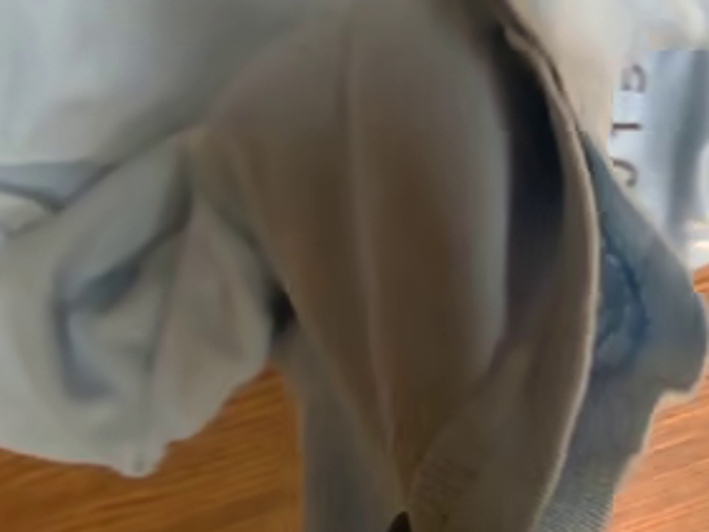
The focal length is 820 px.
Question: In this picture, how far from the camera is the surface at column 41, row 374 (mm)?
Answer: 285 mm.

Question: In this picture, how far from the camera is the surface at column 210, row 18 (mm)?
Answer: 266 mm.

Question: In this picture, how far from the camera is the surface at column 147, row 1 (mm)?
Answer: 266 mm.

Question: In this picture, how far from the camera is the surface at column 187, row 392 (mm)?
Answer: 287 mm.

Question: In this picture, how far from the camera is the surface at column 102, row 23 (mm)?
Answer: 269 mm.

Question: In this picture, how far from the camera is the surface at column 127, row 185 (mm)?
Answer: 273 mm.

